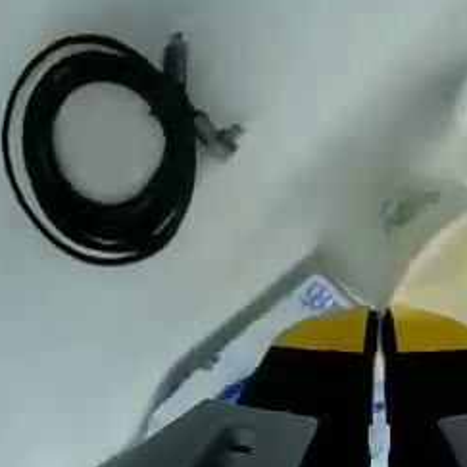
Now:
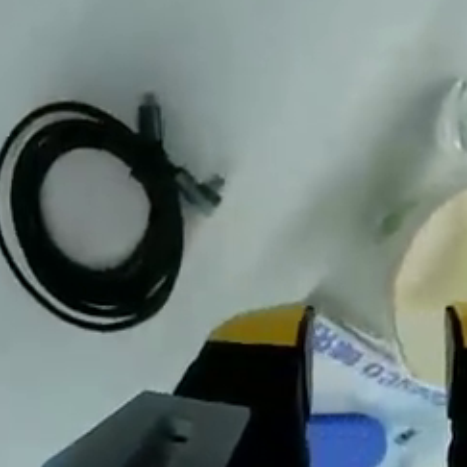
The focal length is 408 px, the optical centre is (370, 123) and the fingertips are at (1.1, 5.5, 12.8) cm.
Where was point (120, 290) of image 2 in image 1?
[126, 225]
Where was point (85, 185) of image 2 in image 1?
[100, 119]
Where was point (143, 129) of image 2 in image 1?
[167, 69]
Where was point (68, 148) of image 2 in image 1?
[85, 81]
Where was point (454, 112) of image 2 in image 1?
out of view
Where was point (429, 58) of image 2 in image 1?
[457, 39]
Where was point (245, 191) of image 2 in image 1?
[260, 142]
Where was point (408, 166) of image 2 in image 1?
[424, 140]
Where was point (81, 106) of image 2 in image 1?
[104, 40]
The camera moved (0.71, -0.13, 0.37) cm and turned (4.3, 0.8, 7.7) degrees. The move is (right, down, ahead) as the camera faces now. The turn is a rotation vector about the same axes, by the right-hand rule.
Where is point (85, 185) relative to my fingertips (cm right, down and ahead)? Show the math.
Same point in image 1: (100, 119)
Lens distortion: too large to triangulate
Estimated depth ≈ 16.4 cm
Right of the camera ≈ -14.1 cm
Down from the camera ≈ 3.1 cm
From the fingertips = (right, down, depth) − fingertips = (-14.1, 3.1, 16.4) − (1.1, 5.5, 12.8) = (-15.2, -2.4, 3.6) cm
If I closed now, would that point be between the fingertips? no
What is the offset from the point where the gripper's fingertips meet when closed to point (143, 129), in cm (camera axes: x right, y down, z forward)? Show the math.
Same point in image 1: (167, 69)
Lens distortion: too large to triangulate
Estimated depth ≈ 16.9 cm
Right of the camera ≈ -10.6 cm
Down from the camera ≈ 0.3 cm
From the fingertips = (right, down, depth) − fingertips = (-10.6, 0.3, 16.9) − (1.1, 5.5, 12.8) = (-11.7, -5.2, 4.1) cm
If I closed now, would that point be between the fingertips? no
